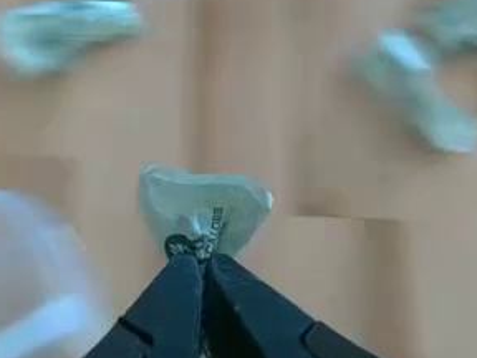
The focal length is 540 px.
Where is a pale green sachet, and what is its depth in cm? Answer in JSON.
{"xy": [395, 68], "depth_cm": 21.7}
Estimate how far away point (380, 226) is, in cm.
20.8
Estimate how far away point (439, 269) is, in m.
0.20
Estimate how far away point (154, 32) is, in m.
0.23
